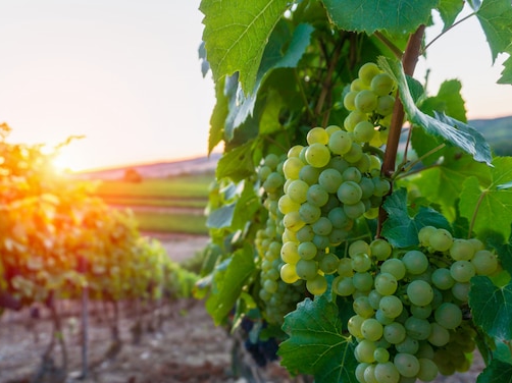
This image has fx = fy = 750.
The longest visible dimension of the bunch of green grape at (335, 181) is 6 inches.
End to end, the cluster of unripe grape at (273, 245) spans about 5 inches.
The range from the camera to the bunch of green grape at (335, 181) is 18 inches.
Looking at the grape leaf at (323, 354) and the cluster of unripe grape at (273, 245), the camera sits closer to the grape leaf.
